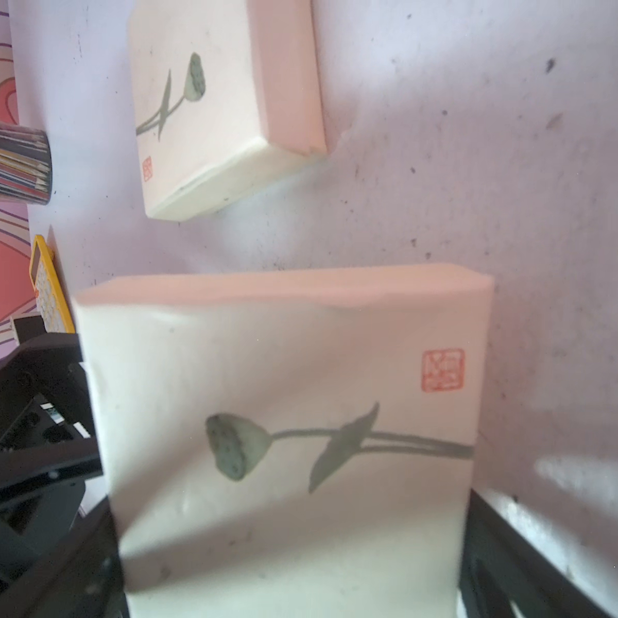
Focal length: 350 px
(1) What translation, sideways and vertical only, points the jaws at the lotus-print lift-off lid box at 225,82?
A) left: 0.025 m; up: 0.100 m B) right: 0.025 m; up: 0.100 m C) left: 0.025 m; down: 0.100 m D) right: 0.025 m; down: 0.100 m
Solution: A) left: 0.025 m; up: 0.100 m
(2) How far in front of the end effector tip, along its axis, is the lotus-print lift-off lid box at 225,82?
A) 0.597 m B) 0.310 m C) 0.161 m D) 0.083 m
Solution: D) 0.083 m
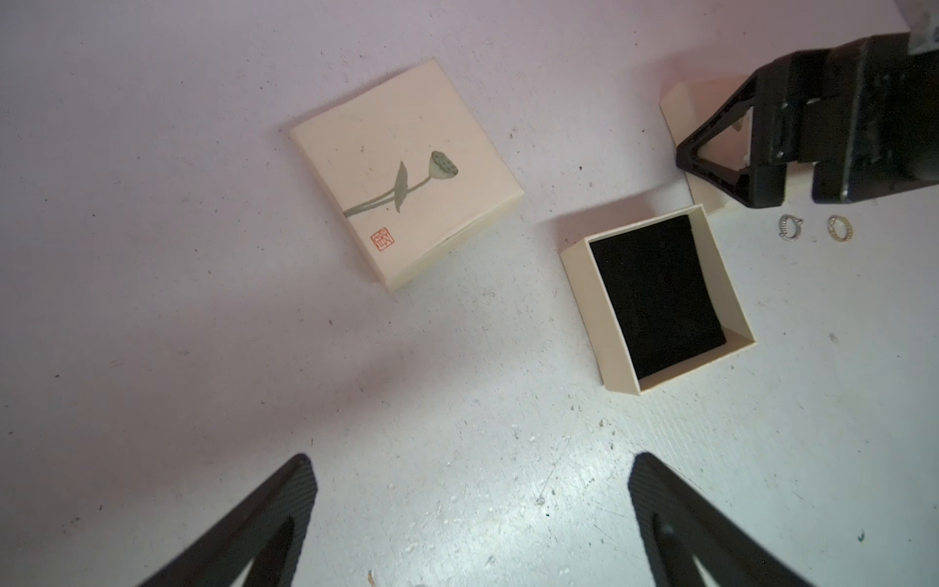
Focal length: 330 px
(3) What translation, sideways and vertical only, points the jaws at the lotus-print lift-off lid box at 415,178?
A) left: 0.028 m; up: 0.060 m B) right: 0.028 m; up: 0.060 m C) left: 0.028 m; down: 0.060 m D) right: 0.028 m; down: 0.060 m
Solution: A) left: 0.028 m; up: 0.060 m
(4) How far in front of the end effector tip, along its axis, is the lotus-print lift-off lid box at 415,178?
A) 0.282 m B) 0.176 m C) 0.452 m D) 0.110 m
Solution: D) 0.110 m
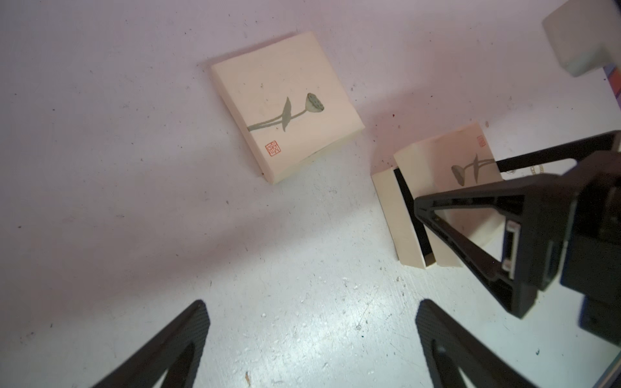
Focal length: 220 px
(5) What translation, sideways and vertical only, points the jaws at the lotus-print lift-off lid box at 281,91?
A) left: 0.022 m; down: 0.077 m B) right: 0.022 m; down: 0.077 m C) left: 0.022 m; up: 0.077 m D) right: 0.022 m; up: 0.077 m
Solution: C) left: 0.022 m; up: 0.077 m
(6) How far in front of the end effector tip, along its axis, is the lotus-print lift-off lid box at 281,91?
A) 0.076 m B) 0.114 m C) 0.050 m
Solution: B) 0.114 m
